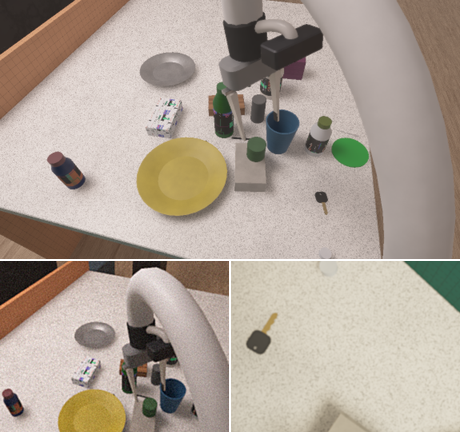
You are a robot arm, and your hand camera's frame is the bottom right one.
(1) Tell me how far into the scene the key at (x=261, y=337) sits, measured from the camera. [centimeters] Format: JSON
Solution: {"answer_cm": 38.2}
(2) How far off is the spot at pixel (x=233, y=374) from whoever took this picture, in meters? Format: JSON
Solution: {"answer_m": 0.380}
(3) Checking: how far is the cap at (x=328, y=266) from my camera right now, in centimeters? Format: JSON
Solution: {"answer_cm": 38.4}
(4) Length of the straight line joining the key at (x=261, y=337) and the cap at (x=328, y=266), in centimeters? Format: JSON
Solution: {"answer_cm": 11.5}
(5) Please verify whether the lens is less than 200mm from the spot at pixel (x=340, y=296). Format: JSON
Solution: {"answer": false}
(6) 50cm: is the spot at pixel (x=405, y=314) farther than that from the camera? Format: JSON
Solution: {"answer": false}
